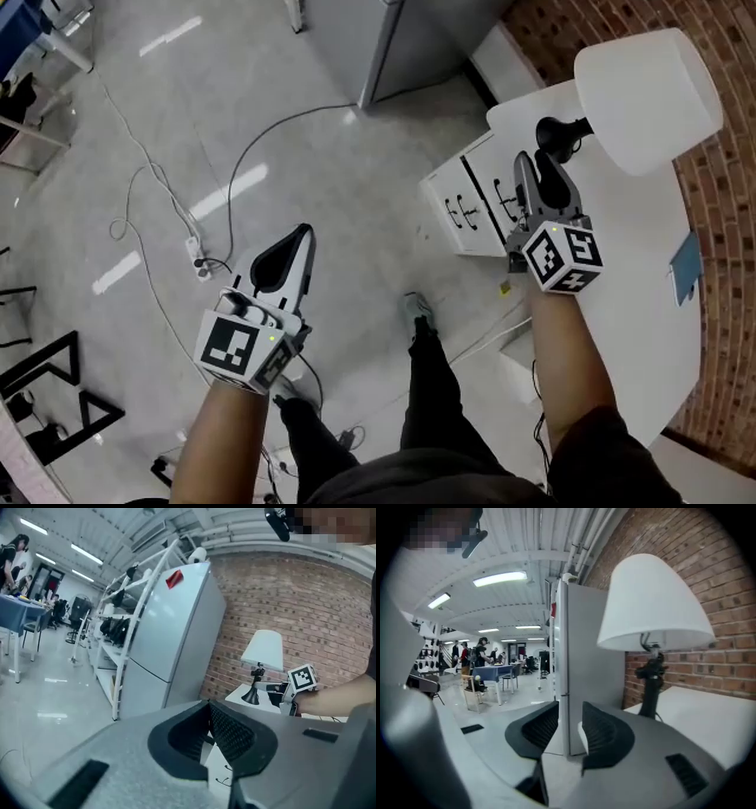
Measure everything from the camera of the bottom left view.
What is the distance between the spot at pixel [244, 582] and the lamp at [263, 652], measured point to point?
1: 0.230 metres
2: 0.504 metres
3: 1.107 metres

3

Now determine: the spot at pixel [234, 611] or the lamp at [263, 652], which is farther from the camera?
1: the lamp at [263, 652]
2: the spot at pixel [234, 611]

2

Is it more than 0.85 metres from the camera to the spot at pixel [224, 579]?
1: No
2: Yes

2

